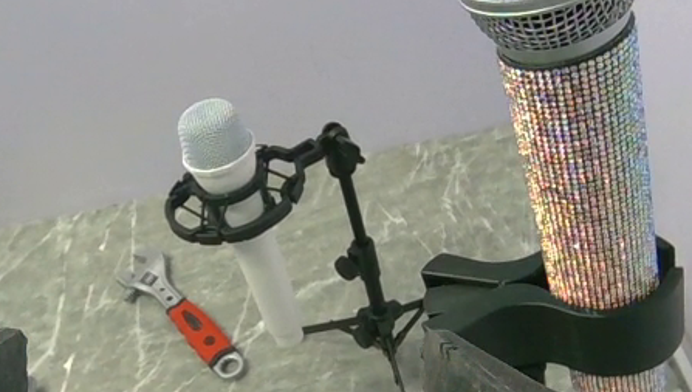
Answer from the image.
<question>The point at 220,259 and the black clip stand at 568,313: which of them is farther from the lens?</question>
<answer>The point at 220,259</answer>
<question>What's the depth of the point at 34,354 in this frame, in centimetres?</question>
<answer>75.0 cm</answer>
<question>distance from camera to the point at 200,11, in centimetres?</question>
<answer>78.3 cm</answer>
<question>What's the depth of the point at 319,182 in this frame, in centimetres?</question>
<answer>89.3 cm</answer>
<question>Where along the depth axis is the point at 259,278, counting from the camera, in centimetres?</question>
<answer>51.0 cm</answer>
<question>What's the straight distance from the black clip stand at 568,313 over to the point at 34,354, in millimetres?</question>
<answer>678 mm</answer>
